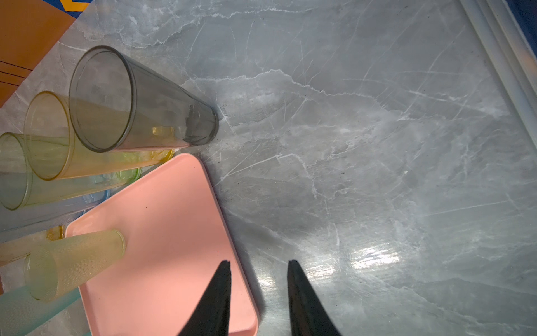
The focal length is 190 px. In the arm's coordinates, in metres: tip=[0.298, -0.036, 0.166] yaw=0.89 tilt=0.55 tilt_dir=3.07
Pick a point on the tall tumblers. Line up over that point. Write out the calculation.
Tall tumblers: pixel (116, 111)
Going straight down, the gripper lands at: (304, 204)
Offset right in the image ≈ -0.186 m
Offset up in the image ≈ 0.100 m
Image right, in the arm's axes = (cos(yaw), sin(yaw)) = (cos(0.89), sin(0.89)) = (0.629, 0.777)
Image up, in the arm's axes = (-sin(yaw), cos(yaw)) = (-0.777, 0.629)
Move = offset right * image right + offset up * image up = -0.186 * (0.629, 0.777) + 0.100 * (-0.777, 0.629) = (-0.195, -0.082) m
Target = tip + move = (0.298, -0.036) + (-0.195, -0.082) = (0.103, -0.118) m
Distance to move = sqrt((-0.195)^2 + (-0.082)^2) = 0.212 m
Lined up to begin with (within 0.02 m)? 0.212 >= 0.02, so no
